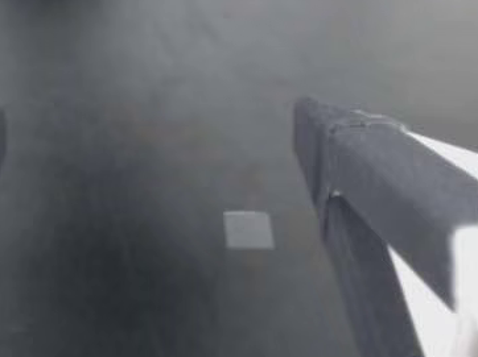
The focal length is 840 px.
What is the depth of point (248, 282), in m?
0.313
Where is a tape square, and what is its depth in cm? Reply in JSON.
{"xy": [250, 228], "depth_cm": 33.2}
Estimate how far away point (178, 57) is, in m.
0.407
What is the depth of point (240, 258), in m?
0.321
